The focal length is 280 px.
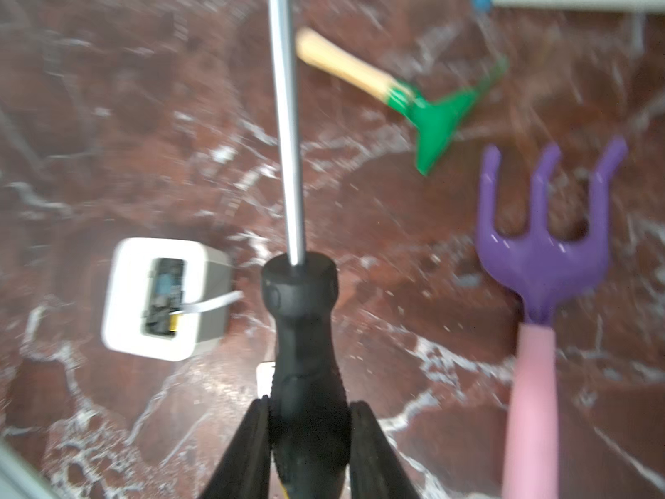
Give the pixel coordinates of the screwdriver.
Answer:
(299, 310)

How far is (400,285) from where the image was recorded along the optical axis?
0.717 ft

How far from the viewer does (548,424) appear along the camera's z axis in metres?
0.173

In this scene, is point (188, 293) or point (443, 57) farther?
point (443, 57)

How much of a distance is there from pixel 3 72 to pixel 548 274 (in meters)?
0.655

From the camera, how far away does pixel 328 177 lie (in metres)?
0.241

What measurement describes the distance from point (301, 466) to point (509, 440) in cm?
17.8

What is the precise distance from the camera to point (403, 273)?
0.719ft

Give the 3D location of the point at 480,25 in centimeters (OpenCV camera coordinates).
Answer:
(11.8, -16.7, 23.8)

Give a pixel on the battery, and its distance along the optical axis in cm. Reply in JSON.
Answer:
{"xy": [164, 286], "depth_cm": 21.7}

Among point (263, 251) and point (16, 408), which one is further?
point (16, 408)

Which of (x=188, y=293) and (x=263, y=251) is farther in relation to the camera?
(x=263, y=251)

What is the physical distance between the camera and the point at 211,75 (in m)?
0.280

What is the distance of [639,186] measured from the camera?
0.203m

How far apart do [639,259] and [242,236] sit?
281 millimetres

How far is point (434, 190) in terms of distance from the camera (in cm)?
22.5

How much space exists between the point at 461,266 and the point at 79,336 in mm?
362

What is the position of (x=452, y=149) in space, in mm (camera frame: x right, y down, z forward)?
(92, -72, 227)

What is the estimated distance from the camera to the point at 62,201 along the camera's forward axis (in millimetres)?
292
